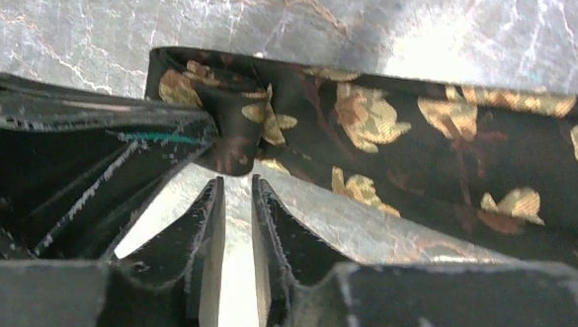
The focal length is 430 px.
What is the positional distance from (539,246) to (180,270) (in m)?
0.118

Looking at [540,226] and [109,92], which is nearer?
[540,226]

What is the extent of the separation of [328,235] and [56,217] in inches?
4.21

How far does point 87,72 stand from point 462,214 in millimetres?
224

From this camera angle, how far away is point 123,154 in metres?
0.140

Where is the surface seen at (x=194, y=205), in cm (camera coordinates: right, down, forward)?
(-2.6, 1.2, 11.5)

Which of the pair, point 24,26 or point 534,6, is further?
point 24,26

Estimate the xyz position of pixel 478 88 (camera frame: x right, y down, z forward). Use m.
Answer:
(0.062, -0.025, 0.148)

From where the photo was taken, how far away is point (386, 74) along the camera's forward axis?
0.535 ft

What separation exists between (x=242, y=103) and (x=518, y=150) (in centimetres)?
9.2

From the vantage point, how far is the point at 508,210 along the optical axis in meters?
0.137

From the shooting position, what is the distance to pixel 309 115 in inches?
6.61

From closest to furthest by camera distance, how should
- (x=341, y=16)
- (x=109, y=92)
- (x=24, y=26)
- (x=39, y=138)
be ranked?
(x=39, y=138)
(x=341, y=16)
(x=109, y=92)
(x=24, y=26)

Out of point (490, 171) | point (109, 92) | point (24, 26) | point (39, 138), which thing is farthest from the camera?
point (24, 26)

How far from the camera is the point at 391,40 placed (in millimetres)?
160

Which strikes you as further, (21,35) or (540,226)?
(21,35)

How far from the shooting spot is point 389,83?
157mm

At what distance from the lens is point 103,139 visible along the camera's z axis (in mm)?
132

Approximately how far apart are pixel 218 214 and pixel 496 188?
85 millimetres

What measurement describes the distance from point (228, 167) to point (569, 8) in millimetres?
125

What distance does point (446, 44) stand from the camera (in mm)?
152

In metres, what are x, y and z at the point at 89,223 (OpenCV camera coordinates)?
(-0.067, 0.020, 0.139)

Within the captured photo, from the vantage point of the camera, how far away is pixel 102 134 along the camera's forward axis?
0.428 ft
